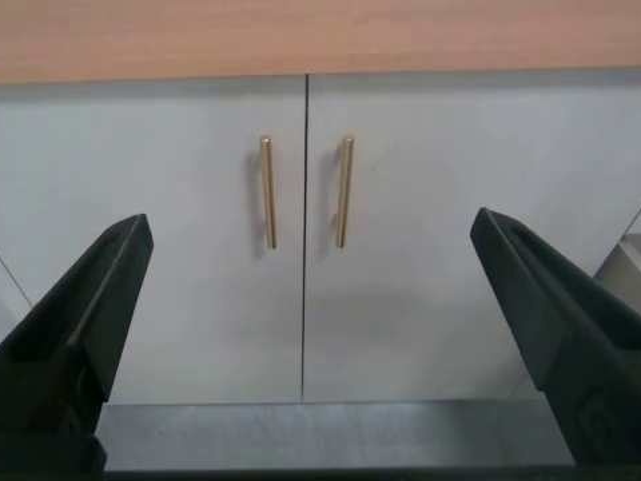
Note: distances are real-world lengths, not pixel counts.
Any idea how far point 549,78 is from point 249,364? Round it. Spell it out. Fifty-six centimetres
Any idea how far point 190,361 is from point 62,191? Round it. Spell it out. Thirty-six centimetres
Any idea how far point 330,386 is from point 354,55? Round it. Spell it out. Fifty-nine centimetres
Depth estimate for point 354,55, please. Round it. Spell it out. Thirty-six centimetres
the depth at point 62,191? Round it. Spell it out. Forty-four centimetres
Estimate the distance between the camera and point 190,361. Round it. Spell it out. Sixty-nine centimetres
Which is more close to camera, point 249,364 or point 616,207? Point 616,207
